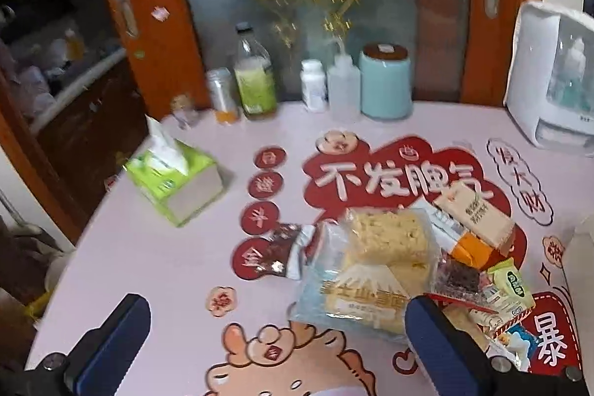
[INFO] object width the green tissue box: 3.9 inches.
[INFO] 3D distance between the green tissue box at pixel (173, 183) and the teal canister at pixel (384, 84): 15.9 inches.
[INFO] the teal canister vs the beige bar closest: The beige bar.
